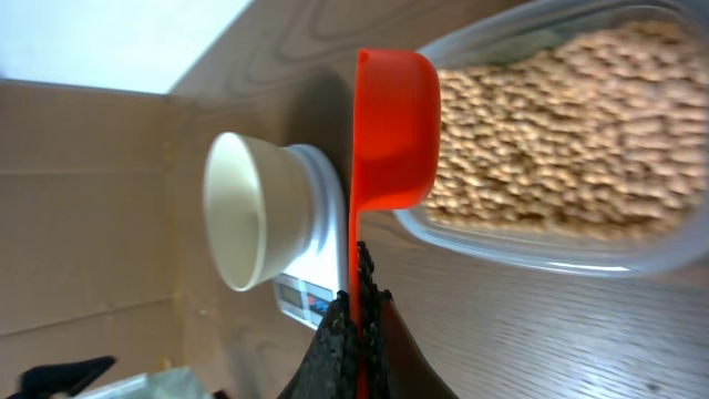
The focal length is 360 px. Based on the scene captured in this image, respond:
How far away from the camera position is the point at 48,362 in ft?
2.932

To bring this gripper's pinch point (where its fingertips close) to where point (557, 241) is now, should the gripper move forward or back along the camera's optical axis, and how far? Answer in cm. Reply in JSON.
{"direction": "forward", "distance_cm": 7.0}

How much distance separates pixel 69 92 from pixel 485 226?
1111mm

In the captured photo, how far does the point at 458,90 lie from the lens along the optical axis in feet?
0.690

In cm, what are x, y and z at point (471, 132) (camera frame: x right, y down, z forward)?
(6.9, -3.7, 20.7)

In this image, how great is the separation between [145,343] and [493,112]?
1159 mm

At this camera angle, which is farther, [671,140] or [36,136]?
[36,136]

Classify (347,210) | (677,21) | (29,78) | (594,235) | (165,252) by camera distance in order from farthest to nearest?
(165,252), (29,78), (347,210), (594,235), (677,21)

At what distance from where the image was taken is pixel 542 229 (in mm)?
176

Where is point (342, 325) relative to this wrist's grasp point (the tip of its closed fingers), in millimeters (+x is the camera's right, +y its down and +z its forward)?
(-2, -8, -18)

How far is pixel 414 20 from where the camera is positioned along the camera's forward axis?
0.988 ft

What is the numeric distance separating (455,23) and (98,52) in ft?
2.509

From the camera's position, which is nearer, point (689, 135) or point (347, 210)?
point (689, 135)

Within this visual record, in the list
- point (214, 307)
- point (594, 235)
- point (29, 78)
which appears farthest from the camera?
point (29, 78)

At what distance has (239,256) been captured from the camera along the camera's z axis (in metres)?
0.435

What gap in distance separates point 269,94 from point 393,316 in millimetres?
490

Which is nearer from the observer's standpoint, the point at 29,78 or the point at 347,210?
the point at 347,210

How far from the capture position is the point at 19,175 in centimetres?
85.8

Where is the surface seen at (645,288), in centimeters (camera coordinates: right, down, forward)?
(15.7, 4.9, 19.0)

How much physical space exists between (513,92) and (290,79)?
1.113 feet

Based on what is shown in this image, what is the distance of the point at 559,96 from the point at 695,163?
59 mm

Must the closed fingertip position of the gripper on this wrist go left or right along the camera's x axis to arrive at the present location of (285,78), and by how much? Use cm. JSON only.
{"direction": "left", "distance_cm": 8.8}

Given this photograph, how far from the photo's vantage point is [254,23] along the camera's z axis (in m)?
0.545

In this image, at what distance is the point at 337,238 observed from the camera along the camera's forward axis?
376 mm

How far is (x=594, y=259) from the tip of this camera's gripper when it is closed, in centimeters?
11.2

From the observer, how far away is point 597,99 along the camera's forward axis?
0.522 feet

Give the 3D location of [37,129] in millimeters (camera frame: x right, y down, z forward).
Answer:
(-775, -169, 878)
